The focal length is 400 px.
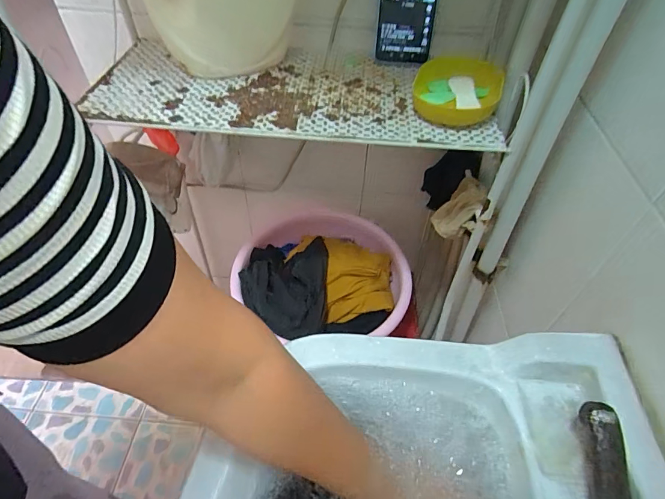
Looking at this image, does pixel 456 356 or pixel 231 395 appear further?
pixel 456 356

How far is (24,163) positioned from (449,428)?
1.304 ft

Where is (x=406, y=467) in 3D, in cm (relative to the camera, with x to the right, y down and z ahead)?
(6.8, 20.0, 37.0)

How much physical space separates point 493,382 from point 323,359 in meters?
0.172

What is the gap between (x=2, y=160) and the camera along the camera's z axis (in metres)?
0.122

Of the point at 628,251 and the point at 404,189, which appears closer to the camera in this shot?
the point at 628,251

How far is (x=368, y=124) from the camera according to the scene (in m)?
0.511

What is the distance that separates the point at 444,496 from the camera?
0.367m

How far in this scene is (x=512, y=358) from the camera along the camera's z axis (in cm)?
41.3

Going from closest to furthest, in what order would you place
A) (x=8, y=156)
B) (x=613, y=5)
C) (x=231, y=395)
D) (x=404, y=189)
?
(x=8, y=156) → (x=231, y=395) → (x=613, y=5) → (x=404, y=189)

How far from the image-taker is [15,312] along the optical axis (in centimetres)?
14.9

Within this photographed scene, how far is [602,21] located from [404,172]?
467 mm

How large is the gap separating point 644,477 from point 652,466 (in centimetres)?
1.4

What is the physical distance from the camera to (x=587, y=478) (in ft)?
1.160

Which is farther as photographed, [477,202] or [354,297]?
[354,297]

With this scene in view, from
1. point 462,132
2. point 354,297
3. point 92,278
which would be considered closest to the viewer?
point 92,278

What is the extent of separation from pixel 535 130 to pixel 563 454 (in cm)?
35.5

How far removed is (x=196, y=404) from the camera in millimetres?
259

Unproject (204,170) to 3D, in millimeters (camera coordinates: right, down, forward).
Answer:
(-241, -149, 762)

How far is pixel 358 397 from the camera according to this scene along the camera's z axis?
16.09 inches

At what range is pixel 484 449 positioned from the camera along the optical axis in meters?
0.390

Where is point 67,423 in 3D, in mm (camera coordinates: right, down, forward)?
(-743, 488, 1133)

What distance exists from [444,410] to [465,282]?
34.9 cm
